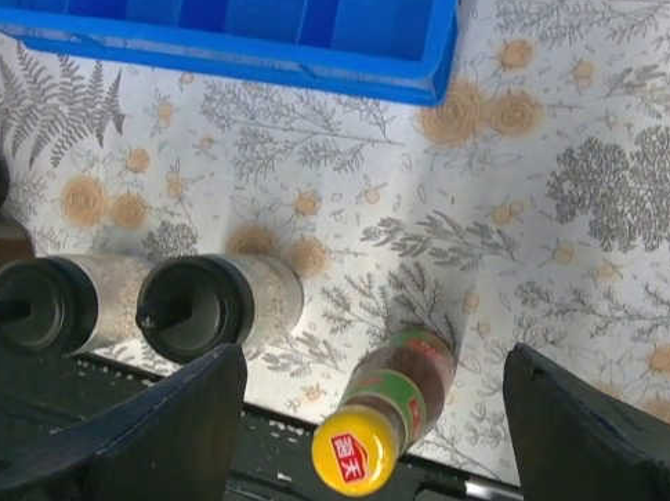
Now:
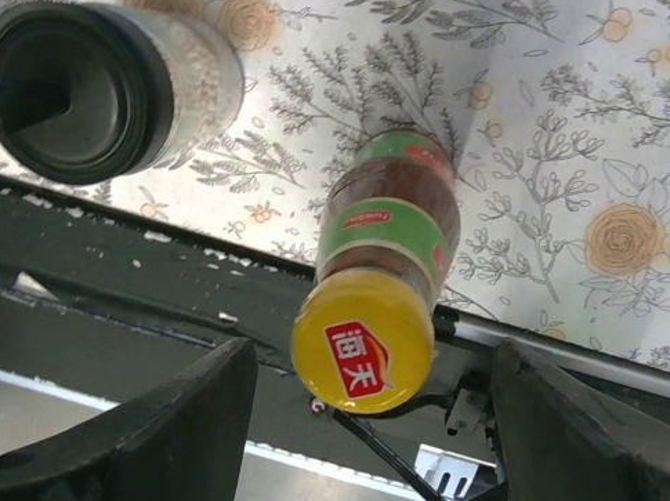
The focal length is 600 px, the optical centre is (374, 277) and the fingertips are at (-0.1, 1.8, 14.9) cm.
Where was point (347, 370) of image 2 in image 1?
[343, 464]
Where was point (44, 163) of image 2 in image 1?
[172, 352]
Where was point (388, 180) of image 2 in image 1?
[393, 359]
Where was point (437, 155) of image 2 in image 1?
[435, 345]
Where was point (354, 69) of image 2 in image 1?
[380, 288]
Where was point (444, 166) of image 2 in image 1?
[439, 353]
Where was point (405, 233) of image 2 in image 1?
[391, 390]
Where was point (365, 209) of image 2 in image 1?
[369, 377]
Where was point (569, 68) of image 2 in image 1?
[533, 282]
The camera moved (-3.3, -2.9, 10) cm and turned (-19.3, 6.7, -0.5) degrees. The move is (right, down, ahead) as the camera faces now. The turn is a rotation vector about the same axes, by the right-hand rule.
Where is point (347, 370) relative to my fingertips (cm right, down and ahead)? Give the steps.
In image 1: (343, 464)
Lens distortion: small
With the camera's turn undone = (343, 464) rotated by (19.3, -6.7, 0.5) degrees = (274, 256)
Parallax in y = 256 - 370 = -114 px
Pixels from centre = 256 - 277 = -21 px
Depth = (focal length × move down - pixels from centre × move ahead) / parallax = (600 × (-2.9) - (-21) × 10) / (-114) = (-1740 - (-210)) / (-114) = -1530 / (-114) = 13.4 cm
Right of the camera = (x - centre x) × depth / focal length = (347 - 374) × 13.4 / 600 = -0.6 cm
Down from the camera = (y - centre y) × depth / focal length = (370 - 277) × 13.4 / 600 = 2.1 cm
From the fingertips = (right, down, depth) - fingertips = (-0.6, 2.1, 13.4) - (-0.1, 1.8, 14.9) = (-0.5, 0.3, -1.5) cm
Between the fingers? maybe
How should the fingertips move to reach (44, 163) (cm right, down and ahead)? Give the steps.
In image 1: (172, 352)
Lens distortion: small
With the camera's turn undone = (172, 352) rotated by (19.3, -6.7, 0.5) degrees = (86, 144)
Parallax in x = 86 - 44 = 42 px
Pixels from centre = 86 - 374 = -288 px
Depth = (focal length × move right - pixels from centre × move ahead) / parallax = (600 × (-3.3) - (-288) × 10) / 42 = (-1980 - (-2880)) / 42 = 900 / 42 = 21.4 cm
Right of the camera = (x - centre x) × depth / focal length = (44 - 374) × 21.4 / 600 = -11.8 cm
Down from the camera = (y - centre y) × depth / focal length = (163 - 277) × 21.4 / 600 = -4.1 cm
From the fingertips = (right, down, depth) - fingertips = (-11.8, -4.1, 21.4) - (-0.1, 1.8, 14.9) = (-11.7, -5.9, 6.5) cm
Between the fingers? no
